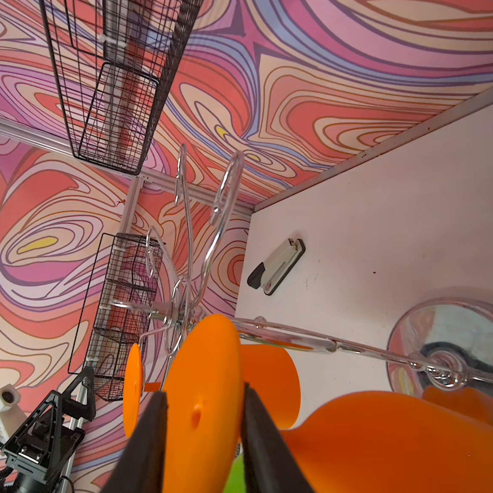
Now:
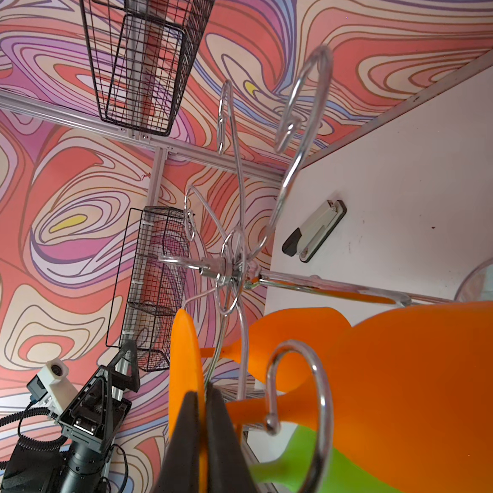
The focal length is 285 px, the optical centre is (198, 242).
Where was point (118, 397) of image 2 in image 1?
[71, 426]
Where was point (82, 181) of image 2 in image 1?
[56, 203]
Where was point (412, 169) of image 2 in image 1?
[359, 217]
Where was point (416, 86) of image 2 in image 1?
[363, 145]
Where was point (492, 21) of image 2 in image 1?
[418, 101]
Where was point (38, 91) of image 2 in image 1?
[17, 114]
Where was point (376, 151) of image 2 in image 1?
[331, 198]
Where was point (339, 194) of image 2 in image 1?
[299, 233]
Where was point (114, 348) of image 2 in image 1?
[75, 374]
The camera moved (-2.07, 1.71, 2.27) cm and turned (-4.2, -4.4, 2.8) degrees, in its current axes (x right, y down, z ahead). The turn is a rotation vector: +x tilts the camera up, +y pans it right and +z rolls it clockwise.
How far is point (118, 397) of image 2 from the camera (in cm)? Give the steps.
Same point in image 1: (71, 426)
Lens distortion: small, but non-square pixels can throw off triangulation
Depth ≈ 44.4 cm
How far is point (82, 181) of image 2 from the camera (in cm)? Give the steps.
Same point in image 1: (56, 203)
Lens distortion: small
Corrected for the turn = (56, 203) rotated by (4.2, 4.4, -2.8) degrees = (79, 190)
Disparity in y = 190 − 181 = 9 px, too small to triangulate
Depth ≈ 79.0 cm
